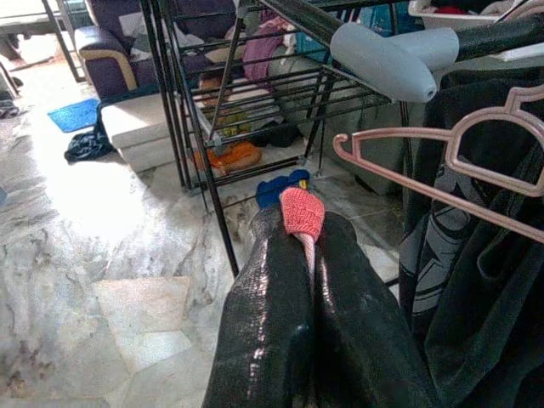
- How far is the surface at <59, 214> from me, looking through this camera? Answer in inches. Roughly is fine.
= 55
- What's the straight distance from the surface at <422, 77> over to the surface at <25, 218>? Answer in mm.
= 1628
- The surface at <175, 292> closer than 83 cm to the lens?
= Nope.
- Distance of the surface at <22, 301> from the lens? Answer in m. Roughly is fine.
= 1.07
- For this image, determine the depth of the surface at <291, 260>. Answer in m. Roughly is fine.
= 0.07
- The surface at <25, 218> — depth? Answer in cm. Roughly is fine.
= 139
